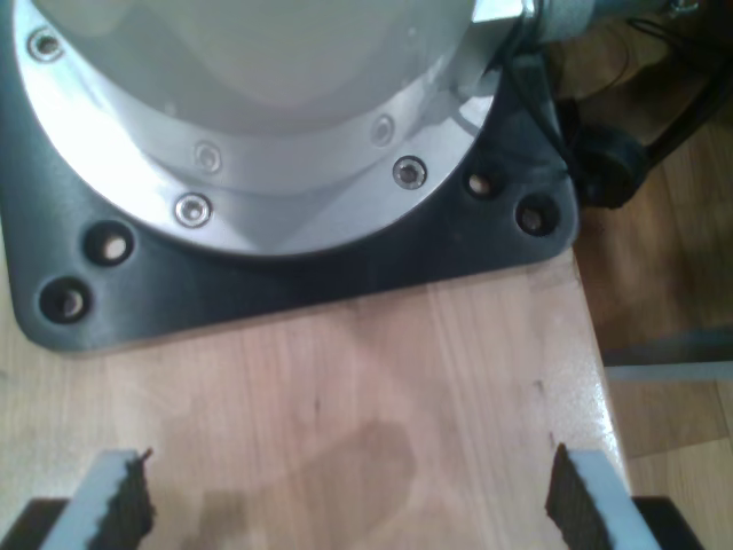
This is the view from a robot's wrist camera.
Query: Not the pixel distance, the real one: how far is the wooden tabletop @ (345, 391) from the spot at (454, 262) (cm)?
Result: Straight-line distance, the wooden tabletop @ (345, 391) to the spot at (454, 262): 4.4 cm.
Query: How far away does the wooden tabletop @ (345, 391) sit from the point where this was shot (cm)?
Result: From the look of it, the wooden tabletop @ (345, 391) is 18.0 cm from the camera.
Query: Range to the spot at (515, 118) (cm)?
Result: The distance between the lens and the spot at (515, 118) is 19.0 cm.
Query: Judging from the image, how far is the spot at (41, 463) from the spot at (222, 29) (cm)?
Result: The distance from the spot at (41, 463) to the spot at (222, 29) is 11.8 cm.
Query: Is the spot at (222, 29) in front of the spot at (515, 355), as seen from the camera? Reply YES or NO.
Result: YES.
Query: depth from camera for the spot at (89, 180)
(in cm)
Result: The image puts the spot at (89, 180) at a depth of 16.5 cm.
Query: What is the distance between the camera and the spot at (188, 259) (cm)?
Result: The camera sees the spot at (188, 259) at a depth of 17.7 cm.
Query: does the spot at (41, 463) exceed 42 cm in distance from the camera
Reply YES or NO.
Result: NO.
